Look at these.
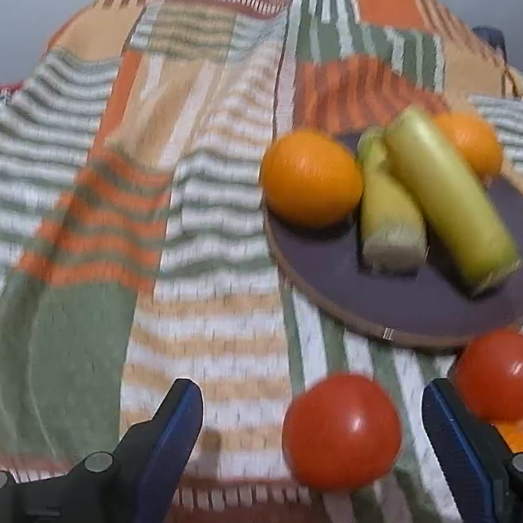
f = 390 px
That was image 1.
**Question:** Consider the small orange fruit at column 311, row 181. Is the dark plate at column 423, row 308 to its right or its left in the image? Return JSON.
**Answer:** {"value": "right"}

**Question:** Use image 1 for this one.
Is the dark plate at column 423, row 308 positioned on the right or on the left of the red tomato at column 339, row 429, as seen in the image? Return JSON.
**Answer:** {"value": "right"}

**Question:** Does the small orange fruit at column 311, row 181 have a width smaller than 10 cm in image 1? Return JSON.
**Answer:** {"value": true}

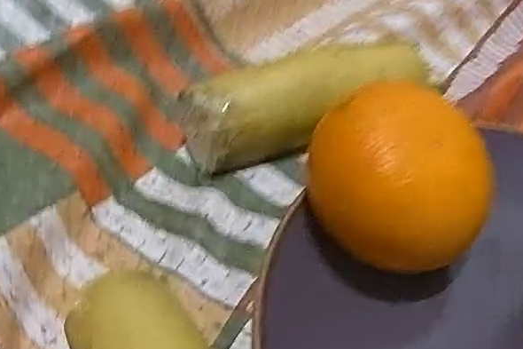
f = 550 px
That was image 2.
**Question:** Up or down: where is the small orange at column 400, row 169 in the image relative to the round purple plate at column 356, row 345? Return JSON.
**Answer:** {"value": "up"}

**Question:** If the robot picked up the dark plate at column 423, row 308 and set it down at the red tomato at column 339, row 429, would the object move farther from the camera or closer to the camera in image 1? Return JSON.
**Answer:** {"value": "closer"}

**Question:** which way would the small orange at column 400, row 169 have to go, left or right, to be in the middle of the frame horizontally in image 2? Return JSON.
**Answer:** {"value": "left"}

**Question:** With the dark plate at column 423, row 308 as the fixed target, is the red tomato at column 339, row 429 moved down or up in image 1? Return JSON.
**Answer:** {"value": "up"}

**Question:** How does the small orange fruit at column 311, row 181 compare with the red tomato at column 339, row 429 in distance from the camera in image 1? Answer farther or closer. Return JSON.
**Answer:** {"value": "farther"}

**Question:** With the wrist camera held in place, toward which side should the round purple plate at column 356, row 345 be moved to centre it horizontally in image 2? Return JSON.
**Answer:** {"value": "left"}

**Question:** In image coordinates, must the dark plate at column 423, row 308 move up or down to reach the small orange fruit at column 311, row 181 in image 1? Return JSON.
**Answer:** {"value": "up"}

